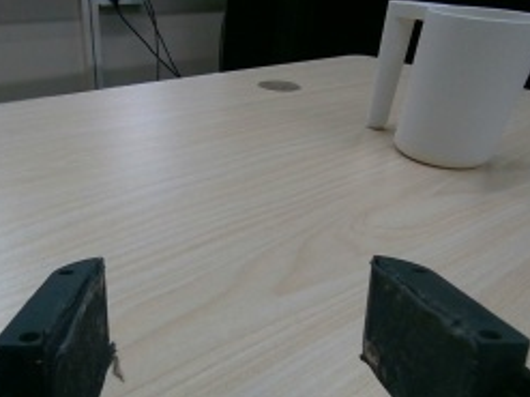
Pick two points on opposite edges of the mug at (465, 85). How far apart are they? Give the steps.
Actual span ≈ 10.3 cm
Endpoints: (377, 68), (518, 96)
Span in the image = √((518 − 377)² + (96 − 68)²) = 144 px
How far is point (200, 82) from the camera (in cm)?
51.4
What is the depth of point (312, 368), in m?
0.170
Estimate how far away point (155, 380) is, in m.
0.163
